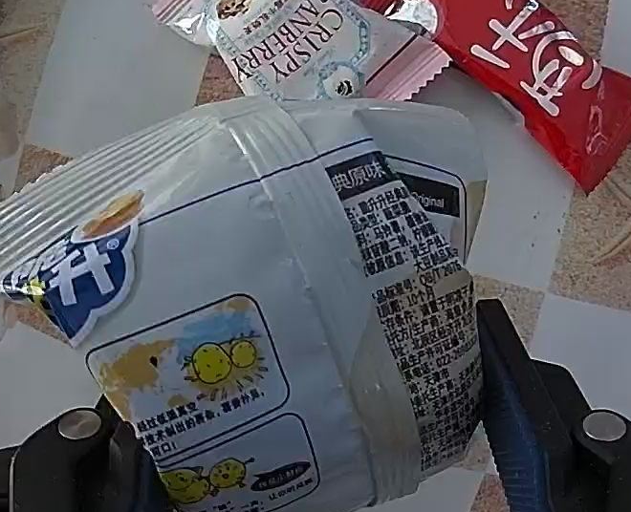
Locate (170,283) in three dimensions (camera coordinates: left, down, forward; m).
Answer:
(0.020, 0.004, 0.079)

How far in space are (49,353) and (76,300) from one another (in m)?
0.146

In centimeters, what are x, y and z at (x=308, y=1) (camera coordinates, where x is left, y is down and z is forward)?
(0.2, -7.2, 15.8)

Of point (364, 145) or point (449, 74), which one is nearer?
point (364, 145)

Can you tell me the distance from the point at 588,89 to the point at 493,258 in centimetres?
6.0

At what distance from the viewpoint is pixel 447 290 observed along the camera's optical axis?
9.1 centimetres

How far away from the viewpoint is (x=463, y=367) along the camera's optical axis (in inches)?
3.65

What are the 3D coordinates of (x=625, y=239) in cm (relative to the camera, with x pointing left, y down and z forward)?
(-10.1, -0.3, 17.4)

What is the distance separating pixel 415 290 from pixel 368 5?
11.5 centimetres

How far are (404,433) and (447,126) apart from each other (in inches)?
2.15

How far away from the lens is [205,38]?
17.3cm

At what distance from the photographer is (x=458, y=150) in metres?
0.103

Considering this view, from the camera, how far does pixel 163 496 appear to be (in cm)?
8.4

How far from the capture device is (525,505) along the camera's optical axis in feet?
0.254

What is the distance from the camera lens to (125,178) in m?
0.092

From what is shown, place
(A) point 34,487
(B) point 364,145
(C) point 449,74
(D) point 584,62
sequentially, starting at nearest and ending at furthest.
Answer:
(A) point 34,487
(B) point 364,145
(D) point 584,62
(C) point 449,74

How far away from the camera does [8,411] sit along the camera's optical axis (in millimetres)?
207

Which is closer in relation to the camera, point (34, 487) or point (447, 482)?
point (34, 487)

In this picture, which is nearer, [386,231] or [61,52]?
[386,231]

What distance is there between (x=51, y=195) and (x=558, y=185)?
14.7 cm

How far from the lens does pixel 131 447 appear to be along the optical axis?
0.083 m

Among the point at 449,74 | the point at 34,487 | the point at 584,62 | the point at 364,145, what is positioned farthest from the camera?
the point at 449,74

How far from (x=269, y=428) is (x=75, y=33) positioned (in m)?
0.169
